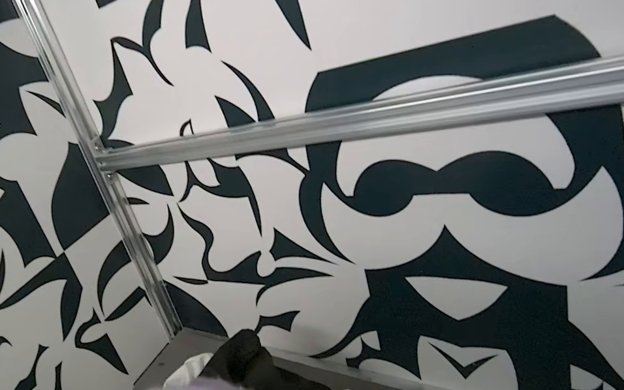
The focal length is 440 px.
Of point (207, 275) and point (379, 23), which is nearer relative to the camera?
point (379, 23)

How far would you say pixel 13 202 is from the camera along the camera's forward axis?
2.183 ft

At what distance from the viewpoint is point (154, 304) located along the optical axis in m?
0.95

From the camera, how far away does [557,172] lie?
0.52m

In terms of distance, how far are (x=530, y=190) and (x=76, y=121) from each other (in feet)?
2.39

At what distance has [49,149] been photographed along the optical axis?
730 mm

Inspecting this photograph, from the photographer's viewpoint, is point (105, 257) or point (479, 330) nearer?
point (479, 330)

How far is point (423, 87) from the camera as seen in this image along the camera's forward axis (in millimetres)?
529

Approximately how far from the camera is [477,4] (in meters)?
0.47

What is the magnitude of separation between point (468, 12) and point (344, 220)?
29.2 centimetres

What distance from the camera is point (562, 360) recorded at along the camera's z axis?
0.62m

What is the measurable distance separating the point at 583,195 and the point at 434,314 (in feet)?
0.78

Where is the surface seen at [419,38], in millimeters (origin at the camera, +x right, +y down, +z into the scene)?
(103, -152, 507)

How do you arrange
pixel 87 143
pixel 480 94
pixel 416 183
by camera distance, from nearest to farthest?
pixel 480 94, pixel 416 183, pixel 87 143

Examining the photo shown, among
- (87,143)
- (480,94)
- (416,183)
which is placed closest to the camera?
(480,94)

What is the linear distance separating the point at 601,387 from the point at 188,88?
640 millimetres

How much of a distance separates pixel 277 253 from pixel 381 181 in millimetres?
235

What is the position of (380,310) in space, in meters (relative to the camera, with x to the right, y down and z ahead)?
(0.096, 0.168, 0.717)

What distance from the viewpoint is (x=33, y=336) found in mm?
690

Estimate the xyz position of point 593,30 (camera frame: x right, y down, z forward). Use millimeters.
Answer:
(227, -129, 451)

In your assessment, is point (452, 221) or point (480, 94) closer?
point (480, 94)

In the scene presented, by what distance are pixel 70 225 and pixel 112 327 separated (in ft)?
0.75

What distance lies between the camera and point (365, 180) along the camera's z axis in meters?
0.62
